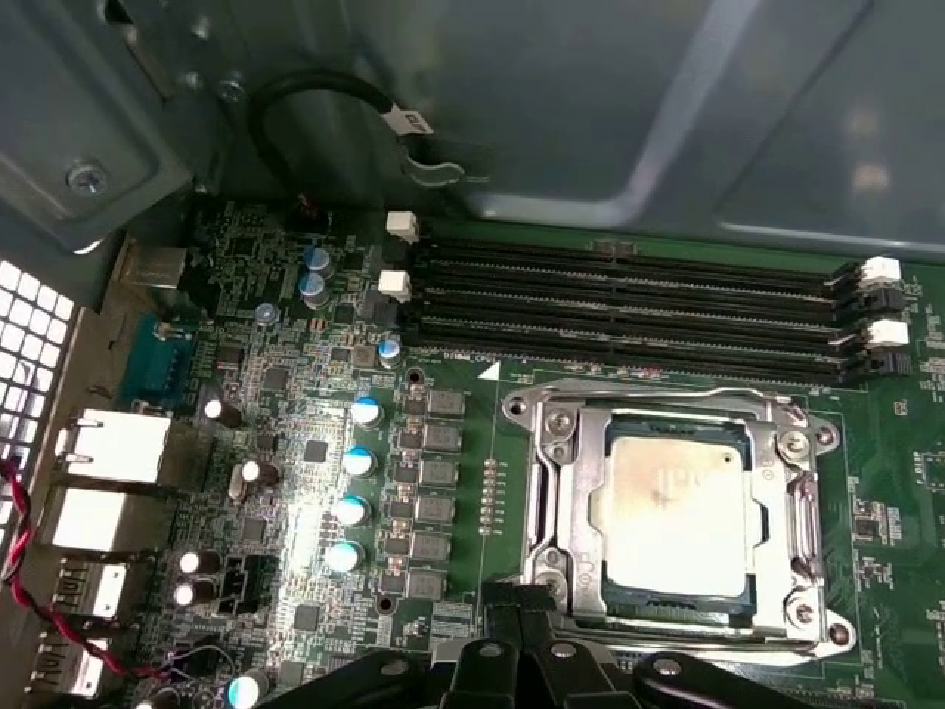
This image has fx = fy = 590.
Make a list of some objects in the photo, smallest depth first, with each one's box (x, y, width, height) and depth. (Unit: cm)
- metal screw: [381, 660, 28, 17]; 9.9 cm
- metal screw: [653, 657, 29, 20]; 10.0 cm
- metal screw: [551, 643, 26, 16]; 10.5 cm
- metal screw: [65, 161, 43, 37]; 12.3 cm
- black cable: [247, 69, 147, 124]; 14.3 cm
- metal screw: [216, 71, 29, 34]; 14.7 cm
- blue-topped capacitor: [332, 495, 39, 32]; 16.2 cm
- blue-topped capacitor: [341, 446, 36, 31]; 16.5 cm
- blue-topped capacitor: [351, 396, 33, 34]; 17.0 cm
- metal screw: [780, 431, 29, 28]; 17.2 cm
- blue-topped capacitor: [378, 338, 25, 31]; 17.4 cm
- blue-topped capacitor: [298, 273, 33, 36]; 18.1 cm
- green motherboard: [124, 202, 821, 507]; 18.1 cm
- black RAM slot: [403, 321, 434, 63]; 18.2 cm
- blue-topped capacitor: [303, 247, 32, 34]; 18.3 cm
- black RAM slot: [422, 294, 412, 62]; 18.5 cm
- black RAM slot: [413, 269, 420, 57]; 18.6 cm
- black RAM slot: [427, 241, 401, 56]; 18.9 cm

